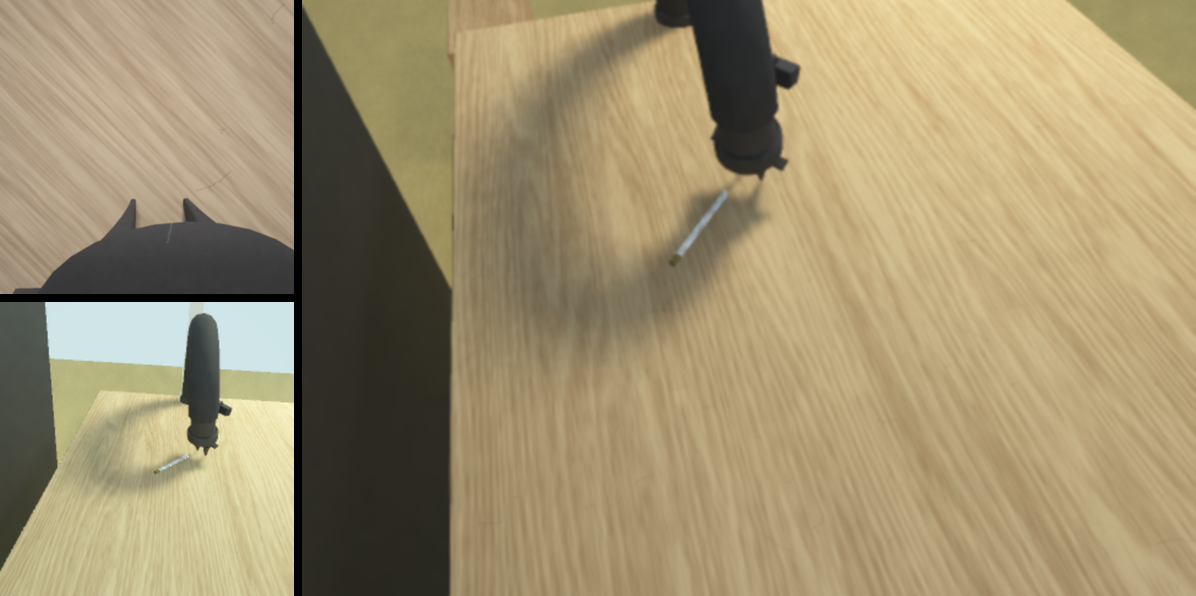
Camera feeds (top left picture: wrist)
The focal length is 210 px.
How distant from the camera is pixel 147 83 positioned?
11.7 centimetres

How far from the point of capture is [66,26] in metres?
0.118

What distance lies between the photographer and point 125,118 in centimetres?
12.1

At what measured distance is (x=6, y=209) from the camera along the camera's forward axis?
0.135 metres

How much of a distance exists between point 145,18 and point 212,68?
0.046 meters

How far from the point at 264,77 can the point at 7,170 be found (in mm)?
160

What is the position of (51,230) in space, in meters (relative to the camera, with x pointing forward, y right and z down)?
(0.133, -0.061, 0.054)

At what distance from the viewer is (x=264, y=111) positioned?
113 millimetres

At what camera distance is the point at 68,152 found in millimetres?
126

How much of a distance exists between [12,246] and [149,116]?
125mm

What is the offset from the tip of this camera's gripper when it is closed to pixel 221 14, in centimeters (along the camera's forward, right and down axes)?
(-1.1, 3.2, -10.1)

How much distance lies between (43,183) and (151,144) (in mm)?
72

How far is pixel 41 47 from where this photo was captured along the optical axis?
121mm

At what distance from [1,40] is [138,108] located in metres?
0.091

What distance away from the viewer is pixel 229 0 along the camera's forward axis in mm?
109

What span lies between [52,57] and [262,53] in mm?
116

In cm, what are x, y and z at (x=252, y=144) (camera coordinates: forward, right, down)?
(11.6, 5.8, -0.2)

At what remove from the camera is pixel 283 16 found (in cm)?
10.7

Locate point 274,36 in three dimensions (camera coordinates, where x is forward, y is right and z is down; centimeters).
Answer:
(10.9, 6.6, -5.7)

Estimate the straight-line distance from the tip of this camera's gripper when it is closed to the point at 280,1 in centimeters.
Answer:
12.2
